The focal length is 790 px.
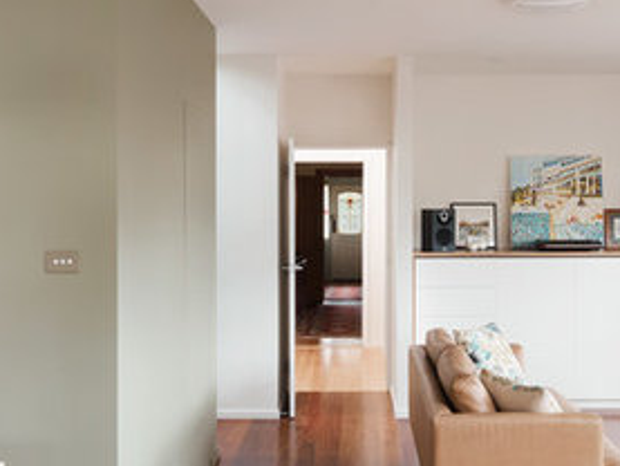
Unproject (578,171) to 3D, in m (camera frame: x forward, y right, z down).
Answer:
(6.12, 2.13, -0.49)

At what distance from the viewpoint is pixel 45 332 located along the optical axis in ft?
9.40

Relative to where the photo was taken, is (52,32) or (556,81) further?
(556,81)

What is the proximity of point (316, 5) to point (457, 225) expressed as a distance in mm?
2477

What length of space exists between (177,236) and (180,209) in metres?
0.14

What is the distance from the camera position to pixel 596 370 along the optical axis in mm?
5683

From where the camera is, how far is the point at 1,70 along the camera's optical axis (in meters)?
2.89

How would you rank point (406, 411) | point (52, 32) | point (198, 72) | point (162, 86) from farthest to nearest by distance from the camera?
1. point (406, 411)
2. point (198, 72)
3. point (162, 86)
4. point (52, 32)

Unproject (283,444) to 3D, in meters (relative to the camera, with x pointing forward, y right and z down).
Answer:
(5.03, -0.16, 1.34)

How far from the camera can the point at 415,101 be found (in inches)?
245

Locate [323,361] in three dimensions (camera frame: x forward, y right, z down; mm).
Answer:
(8014, 148, 1305)

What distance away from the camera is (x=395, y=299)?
19.2 feet

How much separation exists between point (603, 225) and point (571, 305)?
0.81m

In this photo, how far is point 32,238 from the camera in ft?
9.45

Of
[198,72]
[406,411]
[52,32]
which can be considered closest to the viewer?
[52,32]

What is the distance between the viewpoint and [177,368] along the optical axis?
3714mm

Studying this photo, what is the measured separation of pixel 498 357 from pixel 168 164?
78.7 inches

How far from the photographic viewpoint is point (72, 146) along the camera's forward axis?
2863 millimetres

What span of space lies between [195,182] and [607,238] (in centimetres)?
353

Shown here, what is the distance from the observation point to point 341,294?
14.0 meters

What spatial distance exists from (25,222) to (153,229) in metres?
0.56

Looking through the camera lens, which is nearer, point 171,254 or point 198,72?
point 171,254

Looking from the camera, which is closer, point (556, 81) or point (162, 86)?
point (162, 86)
